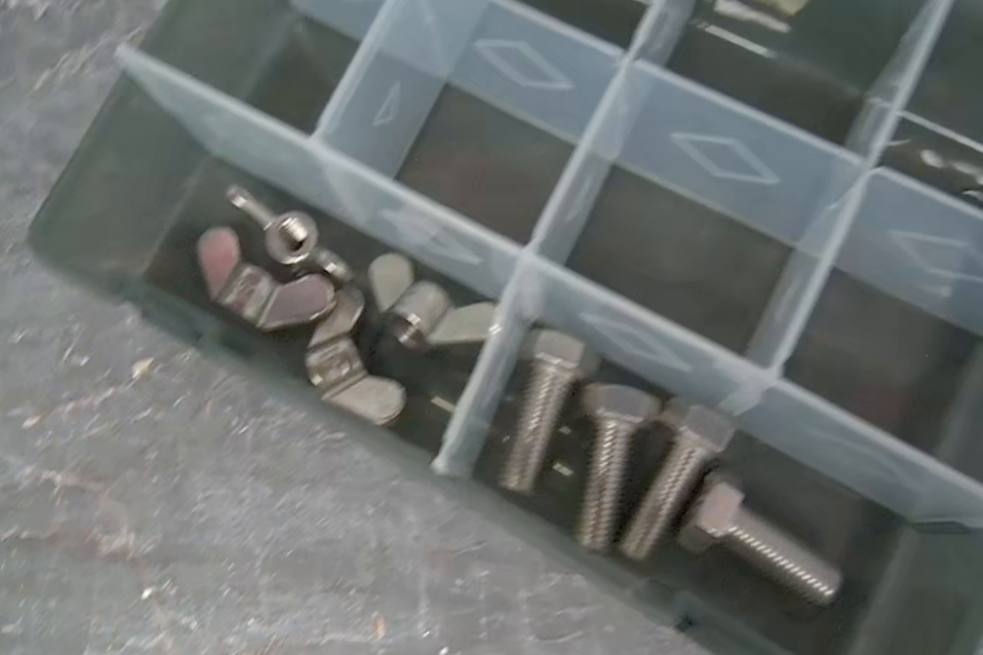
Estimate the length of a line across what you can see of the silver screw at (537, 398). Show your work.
Physical size ≈ 4.6 cm
Opposite edges: (502, 468), (570, 336)
Size in the image = √((570 − 502)² + (468 − 336)²) = 148 px
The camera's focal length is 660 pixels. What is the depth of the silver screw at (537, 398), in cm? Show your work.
Depth = focal length × physical size ÷ size in the image = 660 × 4.6 ÷ 148 = 20.5 cm
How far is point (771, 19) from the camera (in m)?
0.23
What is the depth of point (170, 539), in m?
0.24
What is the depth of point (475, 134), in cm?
25.2
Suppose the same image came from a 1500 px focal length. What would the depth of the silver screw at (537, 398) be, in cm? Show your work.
Depth = focal length × physical size ÷ size in the image = 1500 × 4.6 ÷ 148 = 46.6 cm
